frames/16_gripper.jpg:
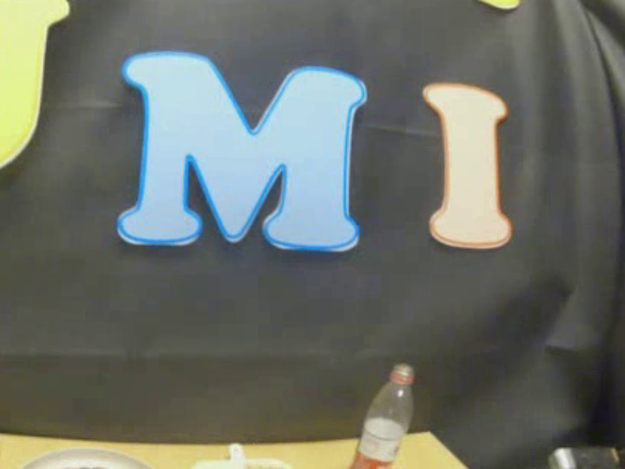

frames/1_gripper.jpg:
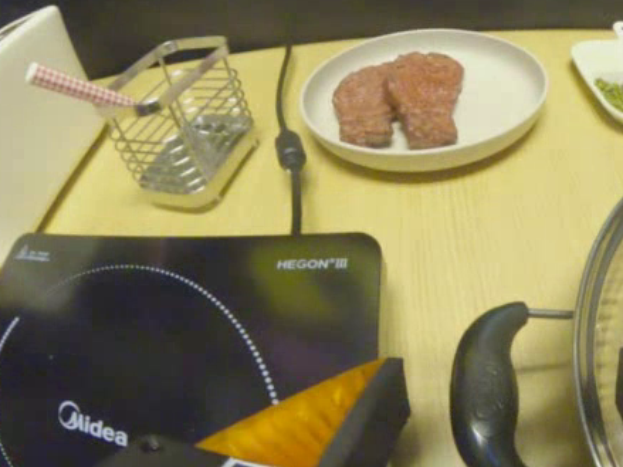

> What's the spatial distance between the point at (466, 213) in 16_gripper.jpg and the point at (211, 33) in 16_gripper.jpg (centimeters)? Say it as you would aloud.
fifty-four centimetres
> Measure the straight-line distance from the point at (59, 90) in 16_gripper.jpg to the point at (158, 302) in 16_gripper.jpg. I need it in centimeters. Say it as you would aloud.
thirty-nine centimetres
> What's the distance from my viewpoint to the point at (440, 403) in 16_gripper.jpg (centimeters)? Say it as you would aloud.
ninety-two centimetres
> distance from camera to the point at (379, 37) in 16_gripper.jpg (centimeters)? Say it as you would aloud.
eighty centimetres
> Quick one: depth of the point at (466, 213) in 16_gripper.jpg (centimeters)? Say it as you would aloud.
eighty-eight centimetres
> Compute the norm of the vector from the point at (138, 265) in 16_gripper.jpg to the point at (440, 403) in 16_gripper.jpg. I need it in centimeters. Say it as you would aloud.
sixty-six centimetres
